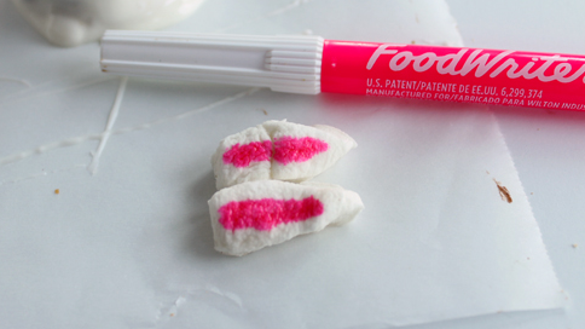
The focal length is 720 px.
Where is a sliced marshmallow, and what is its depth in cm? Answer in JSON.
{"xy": [276, 213], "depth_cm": 12.9}
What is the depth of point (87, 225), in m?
0.14
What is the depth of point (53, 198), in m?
0.14
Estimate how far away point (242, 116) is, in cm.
14.9
